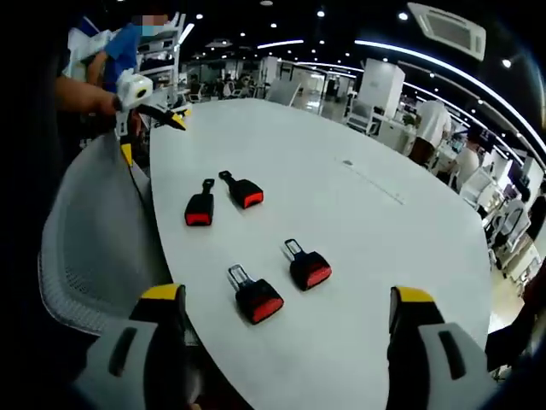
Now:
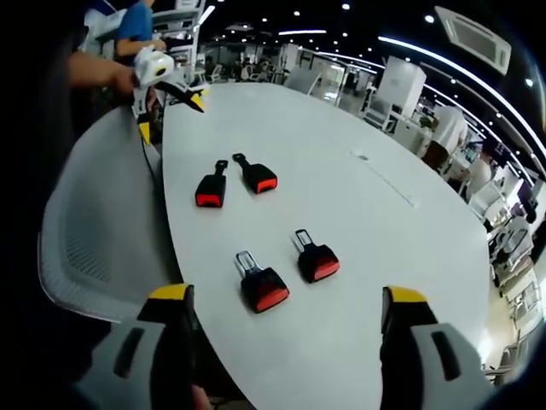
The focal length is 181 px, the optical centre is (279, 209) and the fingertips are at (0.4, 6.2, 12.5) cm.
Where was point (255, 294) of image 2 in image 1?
[250, 305]
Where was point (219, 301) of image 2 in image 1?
[216, 316]
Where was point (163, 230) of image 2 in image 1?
[156, 250]
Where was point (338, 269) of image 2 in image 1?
[330, 274]
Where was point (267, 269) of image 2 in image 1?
[259, 280]
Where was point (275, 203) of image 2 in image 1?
[263, 216]
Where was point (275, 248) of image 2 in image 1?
[266, 260]
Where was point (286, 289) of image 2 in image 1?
[280, 298]
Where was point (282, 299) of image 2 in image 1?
[277, 308]
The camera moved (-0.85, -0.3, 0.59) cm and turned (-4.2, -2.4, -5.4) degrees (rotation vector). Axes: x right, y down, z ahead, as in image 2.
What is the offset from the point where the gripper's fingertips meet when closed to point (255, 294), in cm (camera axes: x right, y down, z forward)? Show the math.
In image 1: (250, 305)
Lens distortion: too large to triangulate
Estimated depth ~ 20.0 cm
Right of the camera ~ -2.9 cm
Down from the camera ~ 10.2 cm
From the fingertips = (right, down, depth) - fingertips = (-2.9, 10.2, 20.0) - (0.4, 6.2, 12.5) = (-3.3, 4.0, 7.5) cm
Would closing now pinch that exact spot? no
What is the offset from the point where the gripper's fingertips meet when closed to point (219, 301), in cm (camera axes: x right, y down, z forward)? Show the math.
In image 1: (216, 316)
Lens distortion: too large to triangulate
Estimated depth ~ 20.4 cm
Right of the camera ~ -7.7 cm
Down from the camera ~ 12.0 cm
From the fingertips = (right, down, depth) - fingertips = (-7.7, 12.0, 20.4) - (0.4, 6.2, 12.5) = (-8.1, 5.8, 7.9) cm
Would closing now pinch that exact spot? no
